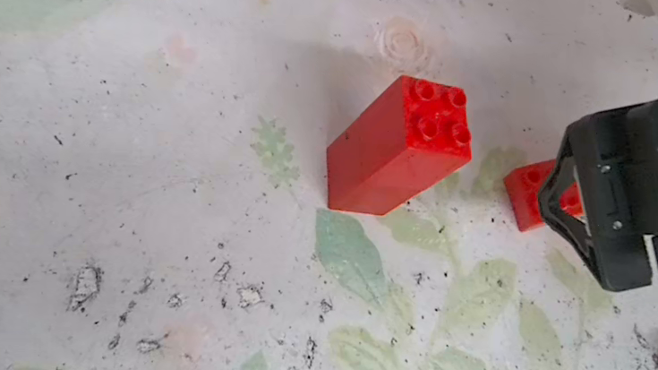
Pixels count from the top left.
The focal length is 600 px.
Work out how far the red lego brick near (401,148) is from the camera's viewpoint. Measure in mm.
243 millimetres
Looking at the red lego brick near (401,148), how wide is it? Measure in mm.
42 millimetres
